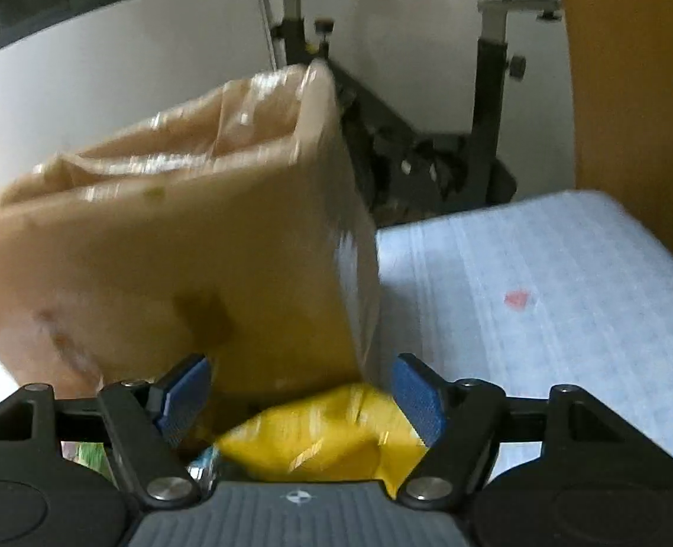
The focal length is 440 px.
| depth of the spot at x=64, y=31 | 94.9 cm |
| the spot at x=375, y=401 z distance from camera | 20.9 cm |
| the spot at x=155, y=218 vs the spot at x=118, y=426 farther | the spot at x=155, y=218 |
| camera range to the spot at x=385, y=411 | 20.0 cm |
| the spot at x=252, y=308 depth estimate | 21.5 cm |
